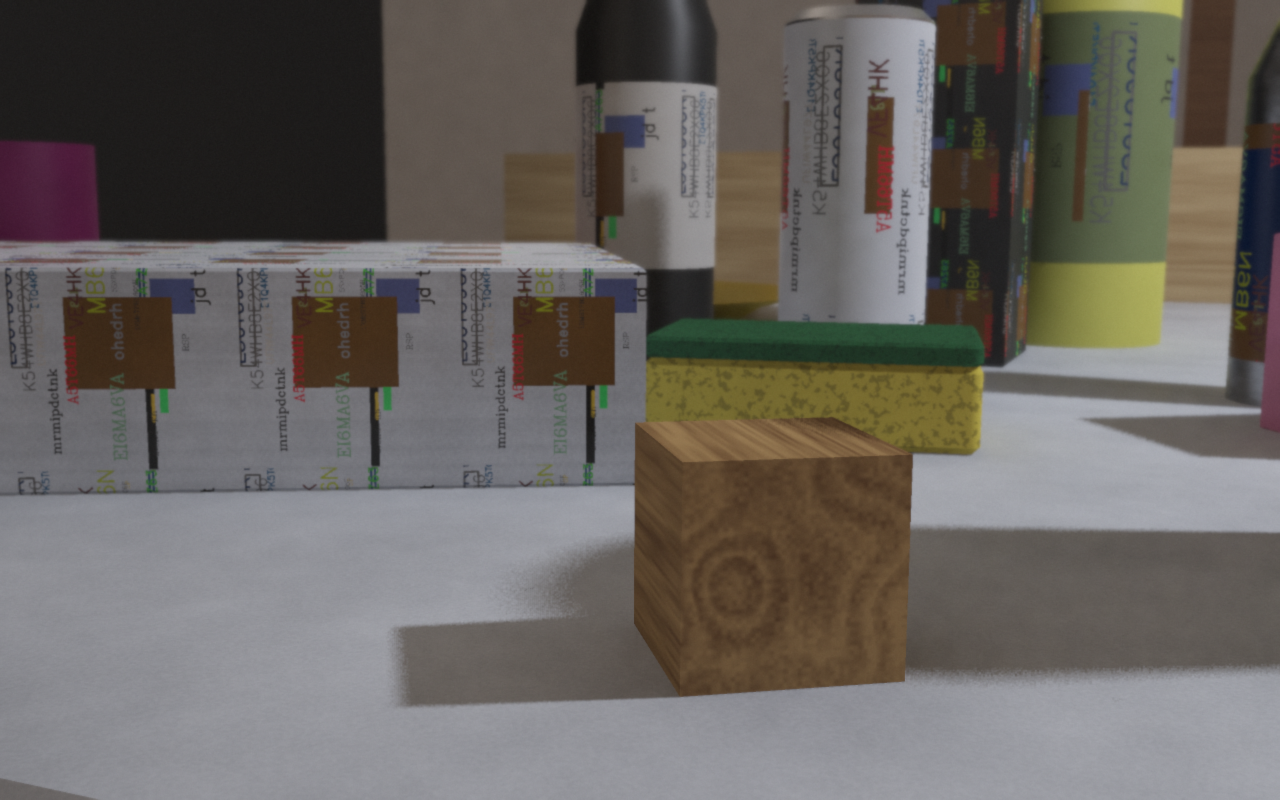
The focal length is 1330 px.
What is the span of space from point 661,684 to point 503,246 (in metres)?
0.288

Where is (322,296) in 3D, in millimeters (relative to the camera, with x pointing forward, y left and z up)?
(304, 73, 24)

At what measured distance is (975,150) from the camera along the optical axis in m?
0.545

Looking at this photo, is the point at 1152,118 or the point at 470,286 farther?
the point at 1152,118

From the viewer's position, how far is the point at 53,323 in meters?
0.298

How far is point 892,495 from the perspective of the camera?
184 mm

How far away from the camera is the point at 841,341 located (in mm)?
362

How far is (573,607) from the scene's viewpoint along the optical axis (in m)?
0.222

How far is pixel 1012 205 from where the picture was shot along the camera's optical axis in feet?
1.783

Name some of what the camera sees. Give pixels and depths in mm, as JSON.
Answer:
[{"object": "can", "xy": [855, 164], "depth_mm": 454}]

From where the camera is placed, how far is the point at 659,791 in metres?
0.153

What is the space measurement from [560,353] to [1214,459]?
180 millimetres

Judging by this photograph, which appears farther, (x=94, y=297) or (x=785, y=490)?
(x=94, y=297)

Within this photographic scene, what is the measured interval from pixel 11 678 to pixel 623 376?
158 mm

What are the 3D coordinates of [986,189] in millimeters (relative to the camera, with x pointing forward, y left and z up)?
(545, -142, 86)

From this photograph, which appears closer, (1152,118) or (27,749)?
(27,749)

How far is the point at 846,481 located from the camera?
0.599 feet

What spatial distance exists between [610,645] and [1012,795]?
0.070 meters
